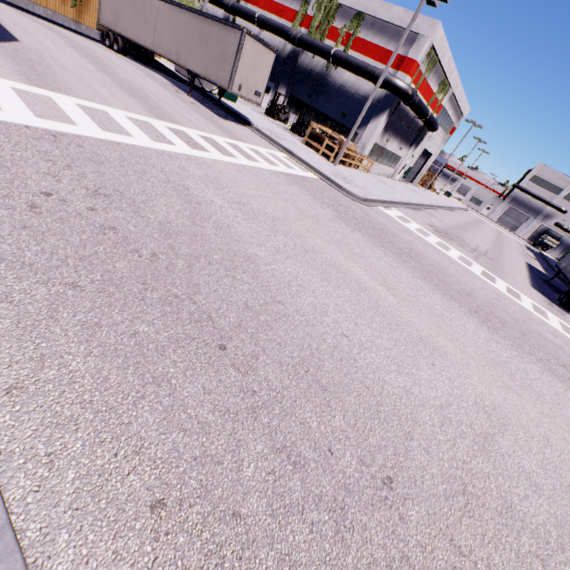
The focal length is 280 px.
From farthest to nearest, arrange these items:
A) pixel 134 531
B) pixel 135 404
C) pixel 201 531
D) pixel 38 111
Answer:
pixel 38 111 → pixel 135 404 → pixel 201 531 → pixel 134 531

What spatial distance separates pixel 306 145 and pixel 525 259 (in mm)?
29207

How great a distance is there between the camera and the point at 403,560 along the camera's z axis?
281 centimetres

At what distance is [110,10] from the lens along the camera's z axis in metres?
20.0

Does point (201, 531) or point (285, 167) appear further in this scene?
point (285, 167)

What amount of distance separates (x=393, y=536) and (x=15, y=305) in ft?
15.3

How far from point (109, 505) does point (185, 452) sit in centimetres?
66

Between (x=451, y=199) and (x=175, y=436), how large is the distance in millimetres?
66924

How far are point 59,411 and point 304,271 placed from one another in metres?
4.94

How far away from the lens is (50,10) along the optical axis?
757 inches

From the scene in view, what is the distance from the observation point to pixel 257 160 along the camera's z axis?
1268 cm

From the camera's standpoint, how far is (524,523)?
382 cm

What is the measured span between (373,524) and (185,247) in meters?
4.78

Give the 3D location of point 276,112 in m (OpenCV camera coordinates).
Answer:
(-0.80, -16.24, 26.86)

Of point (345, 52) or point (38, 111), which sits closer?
point (38, 111)

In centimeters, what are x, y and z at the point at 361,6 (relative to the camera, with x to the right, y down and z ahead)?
(622, -2274, 2328)

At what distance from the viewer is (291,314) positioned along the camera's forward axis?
5.09m

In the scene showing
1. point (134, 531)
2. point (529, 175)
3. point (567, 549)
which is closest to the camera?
point (134, 531)

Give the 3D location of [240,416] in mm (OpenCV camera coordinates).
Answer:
(-497, 1482, 3215)

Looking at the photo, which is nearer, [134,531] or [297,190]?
[134,531]

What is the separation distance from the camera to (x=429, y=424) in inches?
177

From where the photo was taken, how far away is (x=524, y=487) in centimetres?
433

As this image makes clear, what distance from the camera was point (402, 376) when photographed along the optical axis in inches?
202
